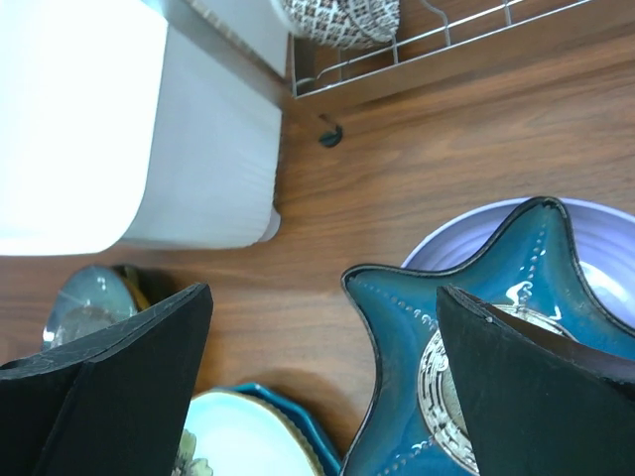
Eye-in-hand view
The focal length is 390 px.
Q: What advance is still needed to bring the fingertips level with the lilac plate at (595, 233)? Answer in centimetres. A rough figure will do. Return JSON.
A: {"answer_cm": 7}
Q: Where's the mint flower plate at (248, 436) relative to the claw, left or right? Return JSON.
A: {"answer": "left"}
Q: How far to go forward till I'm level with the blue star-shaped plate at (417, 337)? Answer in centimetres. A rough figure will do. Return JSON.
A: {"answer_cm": 4}
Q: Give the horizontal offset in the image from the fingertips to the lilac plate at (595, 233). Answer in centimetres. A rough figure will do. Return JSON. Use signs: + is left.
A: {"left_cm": -16}
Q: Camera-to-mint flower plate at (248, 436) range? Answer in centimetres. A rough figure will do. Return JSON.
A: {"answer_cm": 32}
